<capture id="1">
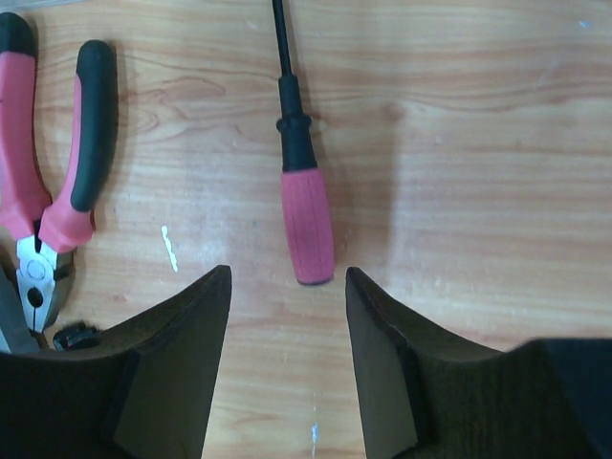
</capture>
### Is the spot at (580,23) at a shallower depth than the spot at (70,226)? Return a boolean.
True

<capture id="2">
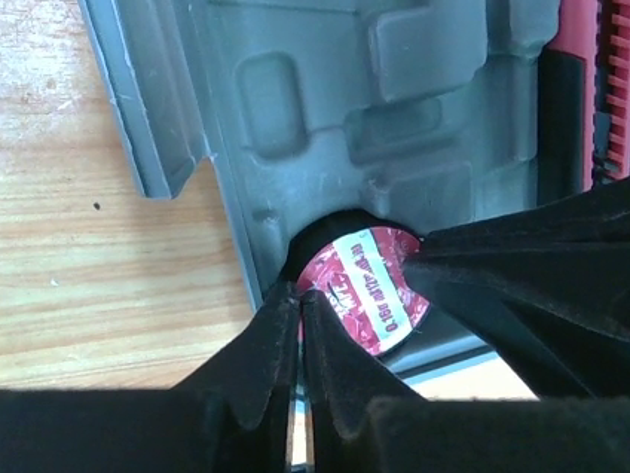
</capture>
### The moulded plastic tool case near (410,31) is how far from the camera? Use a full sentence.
In camera coordinates, the moulded plastic tool case near (410,31) has a depth of 13.1 cm.

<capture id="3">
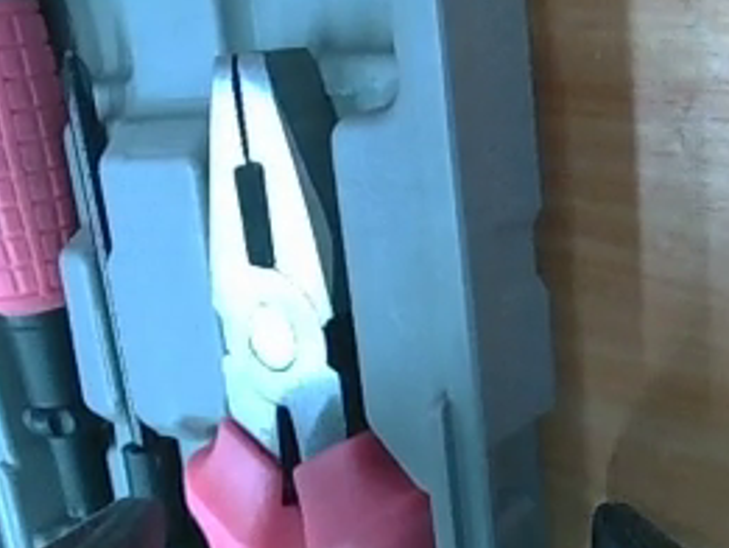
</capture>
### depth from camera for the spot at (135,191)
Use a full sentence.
Relative to the camera, the spot at (135,191) sits at a depth of 16.6 cm.

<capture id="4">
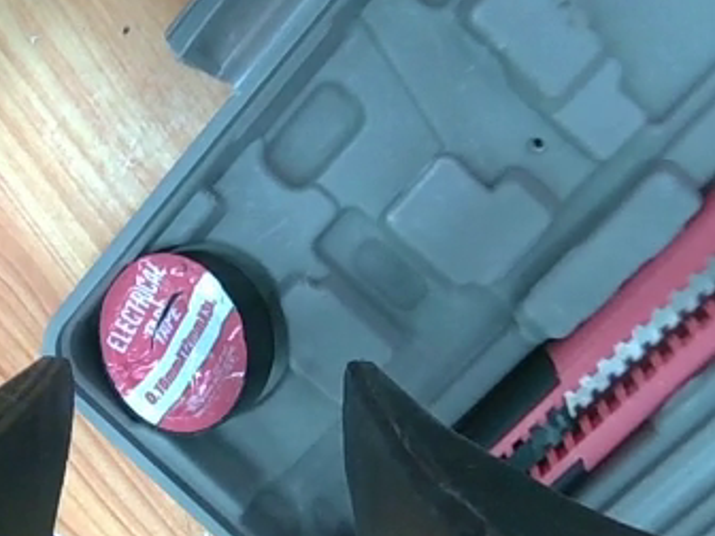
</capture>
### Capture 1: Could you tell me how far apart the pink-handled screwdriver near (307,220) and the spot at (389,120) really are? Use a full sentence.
The Euclidean distance from the pink-handled screwdriver near (307,220) to the spot at (389,120) measures 6.0 cm.

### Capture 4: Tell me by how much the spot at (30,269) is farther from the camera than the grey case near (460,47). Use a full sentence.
Behind the grey case near (460,47), at a greater camera distance, sits the spot at (30,269), by 2.7 cm.

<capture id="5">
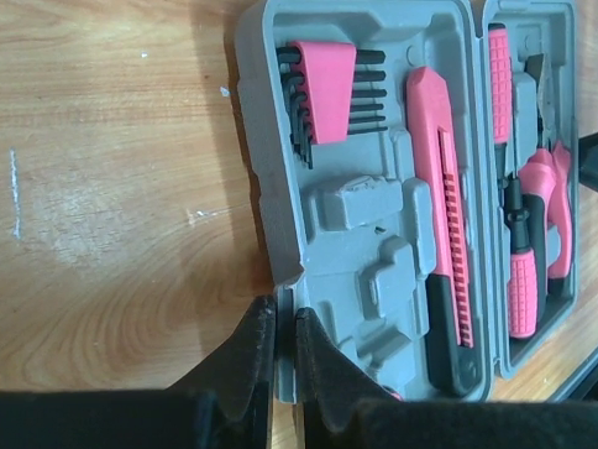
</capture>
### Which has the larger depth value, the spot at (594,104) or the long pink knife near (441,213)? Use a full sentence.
Between the spot at (594,104) and the long pink knife near (441,213), the object deeper in the scene is the spot at (594,104).

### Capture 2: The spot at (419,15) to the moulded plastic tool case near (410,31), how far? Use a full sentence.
The 3D distance between the spot at (419,15) and the moulded plastic tool case near (410,31) comes to 0.4 cm.

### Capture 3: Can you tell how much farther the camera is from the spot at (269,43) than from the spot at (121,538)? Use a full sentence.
The camera's distance to the spot at (269,43) is greater than its distance to the spot at (121,538) by 2.8 cm.

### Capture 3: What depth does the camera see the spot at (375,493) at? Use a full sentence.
From where the picture was taken, the spot at (375,493) is about 13.8 cm away.

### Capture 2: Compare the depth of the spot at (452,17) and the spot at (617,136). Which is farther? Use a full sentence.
Of the spot at (452,17) and the spot at (617,136), the camera is farther from the spot at (617,136).

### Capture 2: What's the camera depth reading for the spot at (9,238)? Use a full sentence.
The z-distance from the camera to the spot at (9,238) is 14.5 cm.

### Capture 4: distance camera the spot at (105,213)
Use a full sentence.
The distance from the camera to the spot at (105,213) is 20.5 cm.

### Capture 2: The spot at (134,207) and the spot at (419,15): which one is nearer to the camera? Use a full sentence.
Of the spot at (134,207) and the spot at (419,15), the one in front from the camera's view is the spot at (419,15).

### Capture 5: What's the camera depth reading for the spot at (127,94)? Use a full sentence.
By my estimate, the spot at (127,94) is 13.5 cm from the camera.

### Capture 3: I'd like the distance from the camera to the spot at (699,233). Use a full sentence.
Along the camera's viewing axis, the spot at (699,233) is 12.9 cm out.

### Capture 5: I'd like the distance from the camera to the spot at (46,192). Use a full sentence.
The estimated depth of the spot at (46,192) from the camera is 12.2 cm.

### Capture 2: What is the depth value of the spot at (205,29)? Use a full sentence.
The range from the camera to the spot at (205,29) is 11.9 cm.

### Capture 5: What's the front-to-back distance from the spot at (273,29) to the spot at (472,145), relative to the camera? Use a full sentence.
The depth of the spot at (472,145) exceeds that of the spot at (273,29) by 6.7 cm.

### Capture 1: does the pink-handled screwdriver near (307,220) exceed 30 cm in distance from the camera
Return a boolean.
False

